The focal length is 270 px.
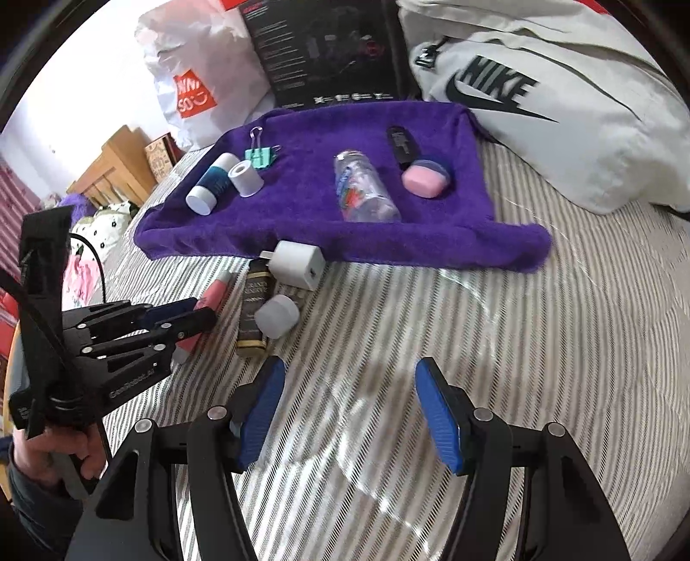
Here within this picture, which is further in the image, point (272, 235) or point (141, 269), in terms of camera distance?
point (141, 269)

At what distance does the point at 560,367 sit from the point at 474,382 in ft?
0.204

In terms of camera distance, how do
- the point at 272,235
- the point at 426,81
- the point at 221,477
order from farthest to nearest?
the point at 426,81, the point at 272,235, the point at 221,477

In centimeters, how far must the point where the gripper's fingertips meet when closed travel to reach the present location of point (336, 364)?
3.3

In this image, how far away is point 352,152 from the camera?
20.6 cm

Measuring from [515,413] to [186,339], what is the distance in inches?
9.13

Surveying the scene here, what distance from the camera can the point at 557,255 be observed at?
15.8cm

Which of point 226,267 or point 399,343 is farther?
point 226,267

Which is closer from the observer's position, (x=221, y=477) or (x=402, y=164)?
(x=221, y=477)

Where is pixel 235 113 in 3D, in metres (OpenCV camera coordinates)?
(-0.194, -0.303, 0.339)

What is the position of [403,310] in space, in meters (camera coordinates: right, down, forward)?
(0.034, 0.011, 0.167)

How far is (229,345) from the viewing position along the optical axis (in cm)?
18.2

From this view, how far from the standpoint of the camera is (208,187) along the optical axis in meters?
0.247

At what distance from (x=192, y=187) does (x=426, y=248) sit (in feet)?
0.969

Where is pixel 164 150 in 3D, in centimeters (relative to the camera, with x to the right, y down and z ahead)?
(-57.9, -44.3, 58.4)

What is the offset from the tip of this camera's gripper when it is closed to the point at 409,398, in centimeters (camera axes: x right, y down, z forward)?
(3.3, 2.4, 1.1)

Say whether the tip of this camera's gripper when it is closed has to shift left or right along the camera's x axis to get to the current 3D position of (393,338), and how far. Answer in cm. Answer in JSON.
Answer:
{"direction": "right", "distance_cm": 2.5}

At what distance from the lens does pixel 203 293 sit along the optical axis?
0.196 m

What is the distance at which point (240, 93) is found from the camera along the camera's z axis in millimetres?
313

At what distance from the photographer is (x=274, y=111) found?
0.983 ft

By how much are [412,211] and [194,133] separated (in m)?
0.434

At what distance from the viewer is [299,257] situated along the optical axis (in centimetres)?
17.2

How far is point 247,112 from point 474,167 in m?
0.389

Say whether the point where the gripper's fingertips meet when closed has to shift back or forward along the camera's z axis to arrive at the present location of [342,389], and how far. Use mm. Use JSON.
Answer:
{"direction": "forward", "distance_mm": 22}

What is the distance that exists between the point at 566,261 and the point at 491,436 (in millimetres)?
170

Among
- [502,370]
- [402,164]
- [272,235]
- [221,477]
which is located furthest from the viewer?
[402,164]

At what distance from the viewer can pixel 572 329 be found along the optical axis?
0.131 meters
